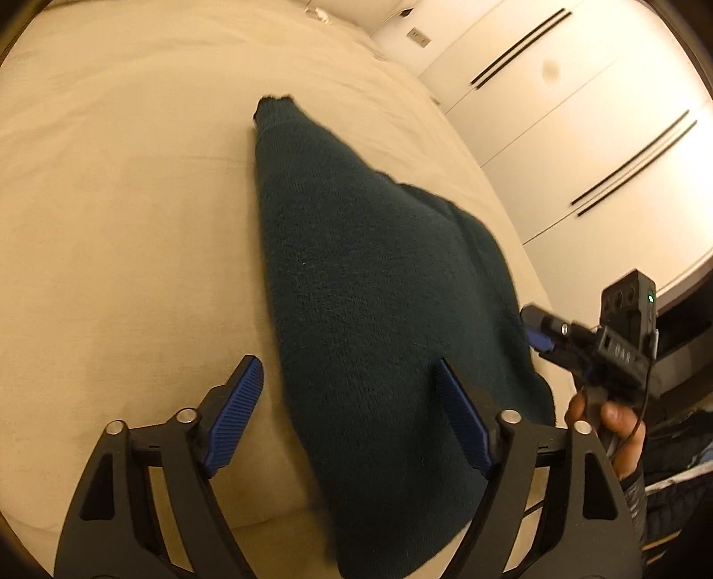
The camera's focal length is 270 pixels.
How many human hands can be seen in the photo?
One human hand can be seen.
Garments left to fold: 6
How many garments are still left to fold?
6 garments
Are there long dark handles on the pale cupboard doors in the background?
Yes, the pale cupboard doors have long dark handles.
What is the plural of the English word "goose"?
Geese
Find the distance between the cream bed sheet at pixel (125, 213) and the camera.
The distance from the camera to the cream bed sheet at pixel (125, 213) is 5.2 in.
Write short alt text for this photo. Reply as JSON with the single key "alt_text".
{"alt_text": "A dark teal piece of fabric lying on a cream sheet, with black gripper jaws in the foreground and a hand holding a black device at the right."}
